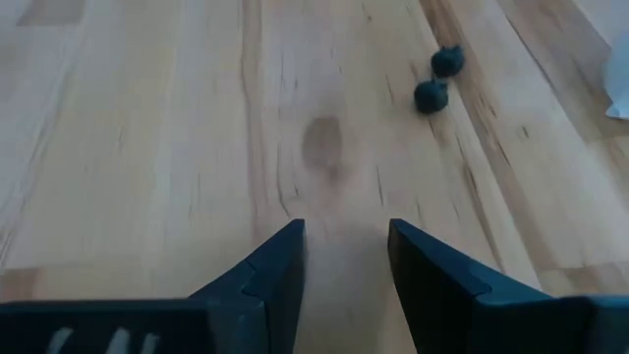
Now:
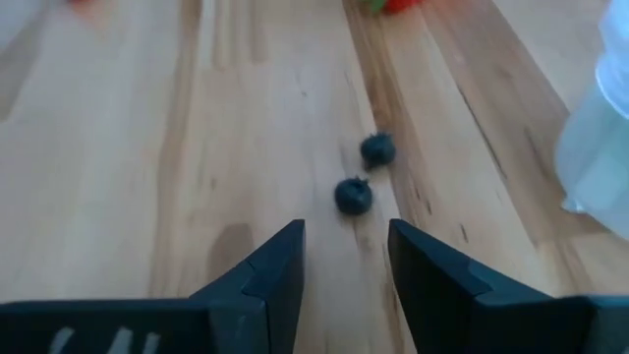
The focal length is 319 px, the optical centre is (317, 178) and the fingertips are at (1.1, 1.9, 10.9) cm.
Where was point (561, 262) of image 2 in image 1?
[609, 156]
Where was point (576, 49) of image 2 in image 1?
out of view
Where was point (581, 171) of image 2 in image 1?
[621, 87]
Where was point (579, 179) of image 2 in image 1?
[620, 93]
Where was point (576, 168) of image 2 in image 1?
[619, 84]
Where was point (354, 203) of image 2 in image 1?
[433, 98]
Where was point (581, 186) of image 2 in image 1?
[622, 98]
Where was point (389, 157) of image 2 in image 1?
[459, 67]
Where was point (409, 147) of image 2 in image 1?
[470, 64]
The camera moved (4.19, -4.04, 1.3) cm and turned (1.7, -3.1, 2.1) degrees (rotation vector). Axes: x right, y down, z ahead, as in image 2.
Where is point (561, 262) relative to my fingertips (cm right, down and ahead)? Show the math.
Match in image 1: (609, 156)
Lens distortion: small
Corrected for the turn = (609, 156) rotated by (-1.7, 3.1, -2.1) degrees = (641, 153)
Shift in y = 153 - 262 = -109 px
Pixels from centre = 153 - 178 = -25 px
Depth = (focal length * move down - pixels from centre * move ahead) / shift = (319 * (-4.04) - (-25) * 1.3) / (-109) = (-1288.76 - (-32.5)) / (-109) = -1256.26 / (-109) = 11.5 cm
Right of the camera = (x - centre x) * depth / focal length = (561 - 317) * 11.5 / 319 = 8.8 cm
Down from the camera = (y - centre y) * depth / focal length = (262 - 178) * 11.5 / 319 = 3.0 cm
Offset = (right, down, depth) - fingertips = (8.8, 3.0, 11.5) - (1.1, 1.9, 10.9) = (7.7, 1.1, 0.6) cm
Would the fingertips close on that exact spot? no
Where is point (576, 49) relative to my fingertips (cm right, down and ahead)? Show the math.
Match in image 1: out of view, so can't triangulate
Estimated depth ≈ 16.6 cm
Right of the camera ≈ 13.6 cm
Down from the camera ≈ -6.8 cm
Offset = (right, down, depth) - fingertips = (13.6, -6.8, 16.6) - (1.1, 1.9, 10.9) = (12.5, -8.7, 5.7) cm
Would the fingertips close on that exact spot? no
